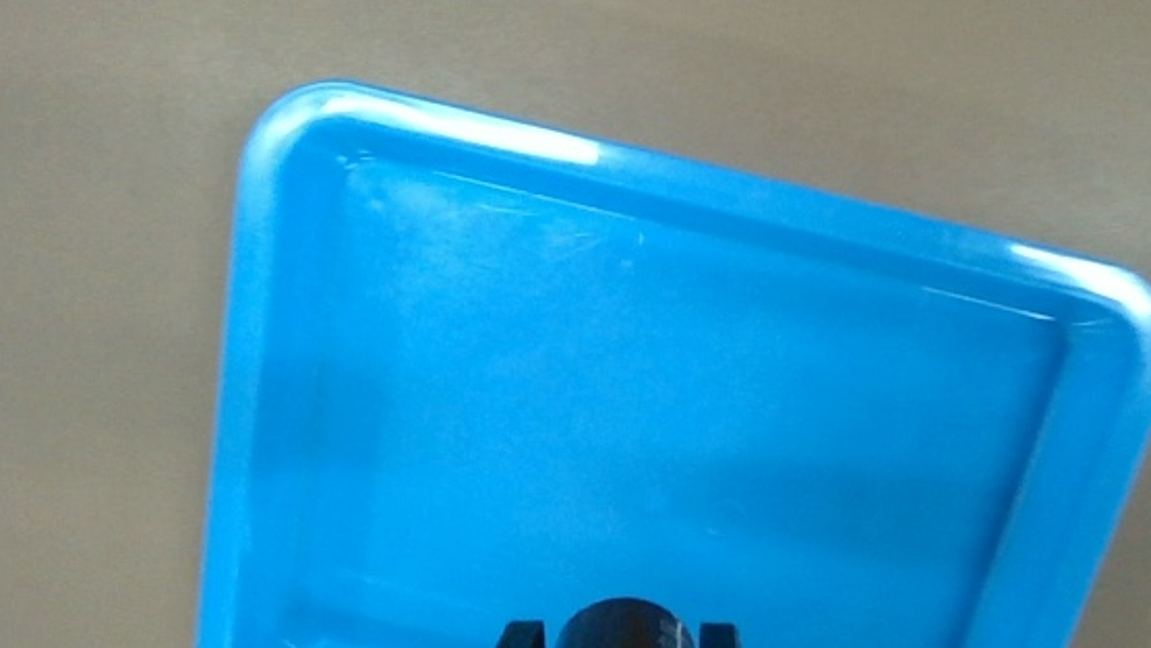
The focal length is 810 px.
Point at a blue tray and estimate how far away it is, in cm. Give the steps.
Location: (545, 373)
Opposite edges: (220, 390), (1088, 587)
Apparent span = √((1088 − 220)² + (587 − 390)²) = 890 px
True span ≈ 33.2 cm
Depth = focal length × true span ÷ apparent span = 810 × 33.2 ÷ 890 = 30.2 cm
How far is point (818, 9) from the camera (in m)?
0.28
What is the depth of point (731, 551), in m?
0.33
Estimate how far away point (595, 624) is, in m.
0.16
